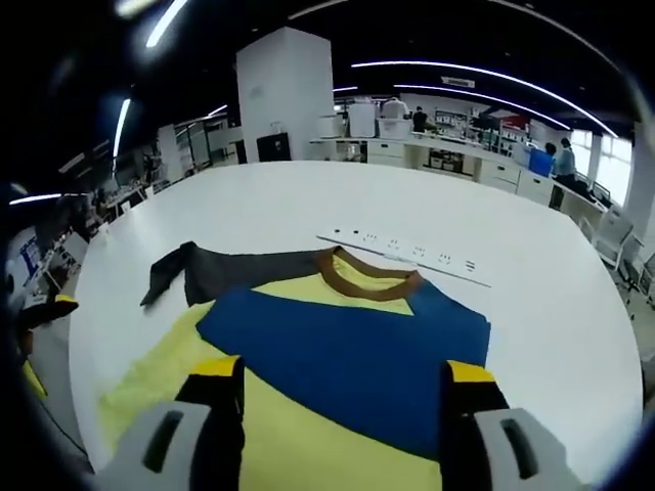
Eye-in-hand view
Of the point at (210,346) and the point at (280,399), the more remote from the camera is the point at (210,346).
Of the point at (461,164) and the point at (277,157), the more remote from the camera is the point at (461,164).
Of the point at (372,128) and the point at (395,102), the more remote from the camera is the point at (395,102).
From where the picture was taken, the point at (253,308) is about 0.24 m away.
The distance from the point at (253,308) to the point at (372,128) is 2.23 m.
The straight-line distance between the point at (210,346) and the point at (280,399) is 0.10 m.
